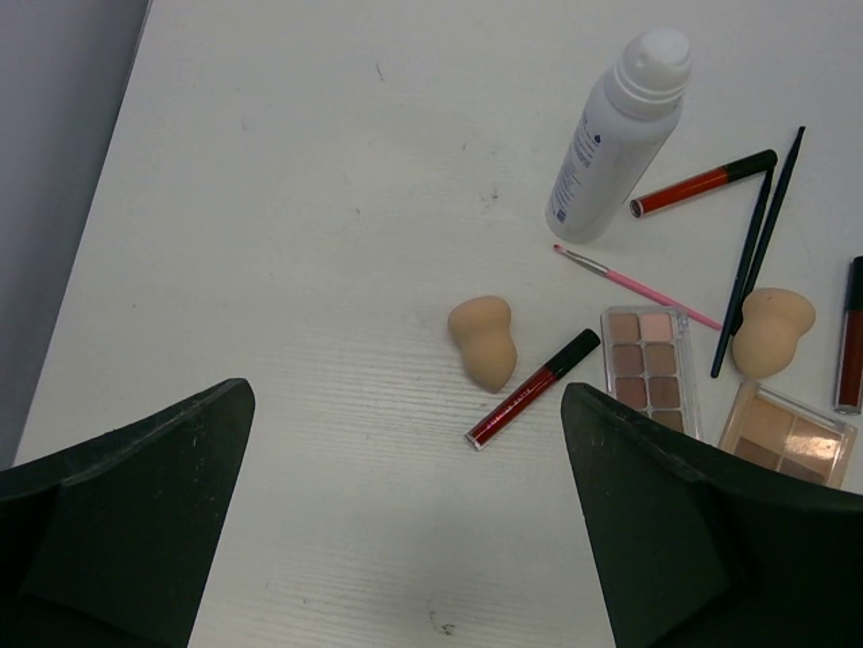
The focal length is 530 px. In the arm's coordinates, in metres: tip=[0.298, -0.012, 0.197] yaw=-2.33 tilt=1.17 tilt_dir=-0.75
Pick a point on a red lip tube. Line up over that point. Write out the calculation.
Red lip tube: at (533, 389)
Where the gripper would land: (422, 444)
Gap right in the image ~ 0.067 m
Gap up in the image ~ 0.032 m
Image right, in the arm's axes = (cos(yaw), sin(yaw)) = (cos(-2.33), sin(-2.33)) = (-0.688, -0.725)
Image up, in the arm's axes = (-sin(yaw), cos(yaw)) = (0.725, -0.688)
Move = gap right * image right + gap up * image up = 0.067 * (-0.688, -0.725) + 0.032 * (0.725, -0.688) = (-0.023, -0.071) m
Goal = tip + move = (0.298, -0.012) + (-0.023, -0.071) = (0.275, -0.083) m
Distance to move = sqrt((-0.023)**2 + (-0.071)**2) = 0.075 m
Already lined up (within 0.02 m)? 0.075 >= 0.02, so no
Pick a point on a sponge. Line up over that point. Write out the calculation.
Sponge: at (483, 342)
Where the gripper would land: (422, 444)
Gap right in the image ~ 0.037 m
Gap up in the image ~ 0.057 m
Image right, in the arm's axes = (cos(yaw), sin(yaw)) = (cos(-2.33), sin(-2.33)) = (-0.688, -0.725)
Image up, in the arm's axes = (-sin(yaw), cos(yaw)) = (0.725, -0.688)
Move = gap right * image right + gap up * image up = 0.037 * (-0.688, -0.725) + 0.057 * (0.725, -0.688) = (0.016, -0.066) m
Goal = tip + move = (0.298, -0.012) + (0.016, -0.066) = (0.314, -0.078) m
Distance to move = sqrt(0.016**2 + (-0.066)**2) = 0.068 m
Already lined up (within 0.02 m)? 0.068 >= 0.02, so no
